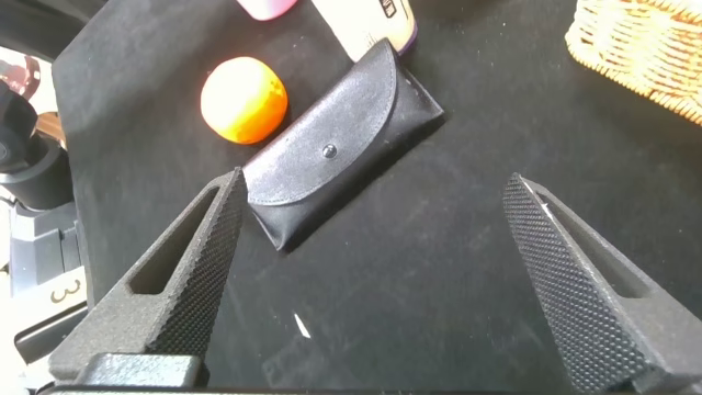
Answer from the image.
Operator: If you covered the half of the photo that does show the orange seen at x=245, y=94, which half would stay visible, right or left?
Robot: Right
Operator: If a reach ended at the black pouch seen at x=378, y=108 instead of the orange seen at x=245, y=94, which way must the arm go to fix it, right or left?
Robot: Left
